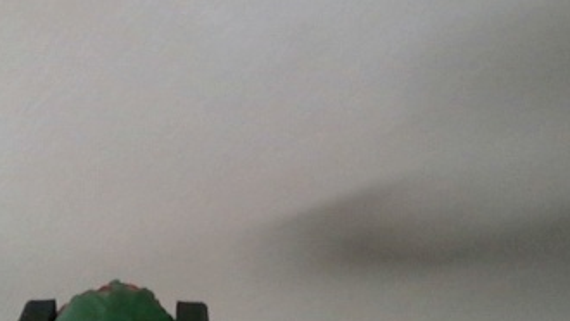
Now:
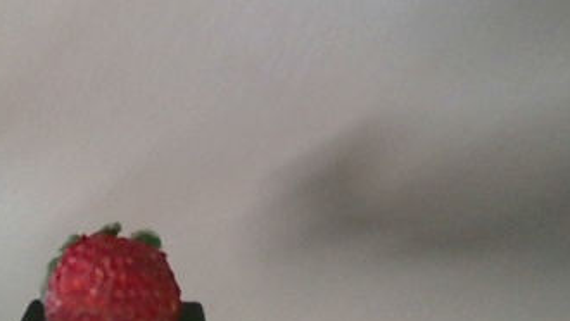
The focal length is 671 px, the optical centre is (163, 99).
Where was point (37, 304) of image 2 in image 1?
on the gripper
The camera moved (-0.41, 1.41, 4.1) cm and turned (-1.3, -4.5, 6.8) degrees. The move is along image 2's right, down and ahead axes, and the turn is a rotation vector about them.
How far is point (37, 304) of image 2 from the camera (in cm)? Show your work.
Same point in image 1: it moves with the camera, so can't triangulate
Depth by eye ≈ 15.6 cm
